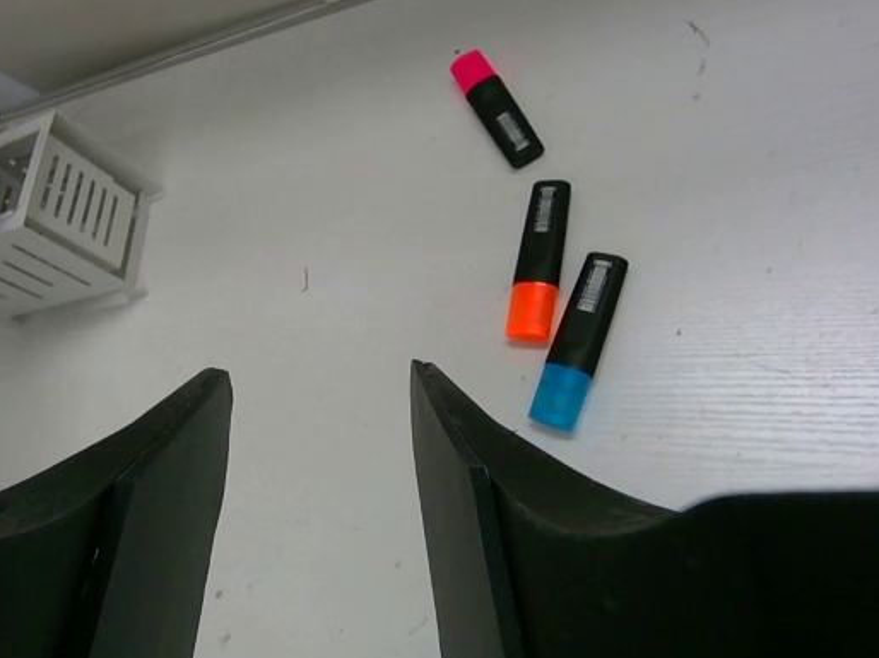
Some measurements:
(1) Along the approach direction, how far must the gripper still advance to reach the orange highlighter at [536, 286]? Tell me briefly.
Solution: Estimated 0.177 metres.
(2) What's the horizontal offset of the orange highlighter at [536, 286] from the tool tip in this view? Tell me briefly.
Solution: Approximately 0.119 metres right.
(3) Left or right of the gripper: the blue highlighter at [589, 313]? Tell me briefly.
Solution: Right.
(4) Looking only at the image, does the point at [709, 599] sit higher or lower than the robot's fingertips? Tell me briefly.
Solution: The point at [709, 599] is lower in the image.
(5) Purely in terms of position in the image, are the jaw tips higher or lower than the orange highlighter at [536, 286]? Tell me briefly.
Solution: In the image, the jaw tips appear lower than the orange highlighter at [536, 286].
